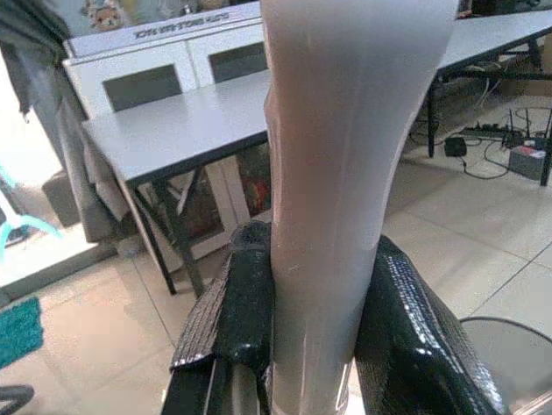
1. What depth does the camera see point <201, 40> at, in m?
1.047
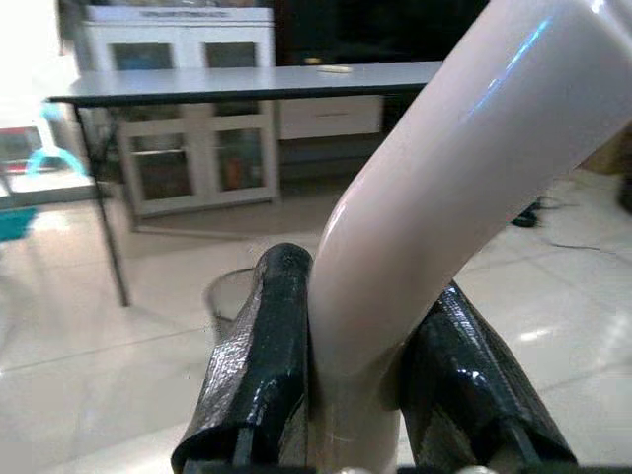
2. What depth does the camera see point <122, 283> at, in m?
1.192
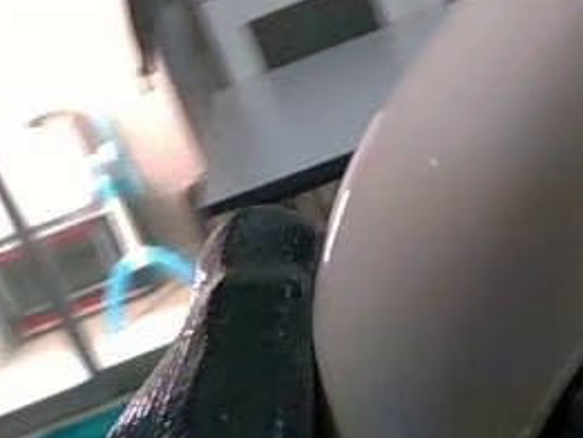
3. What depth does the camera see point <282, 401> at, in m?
0.061
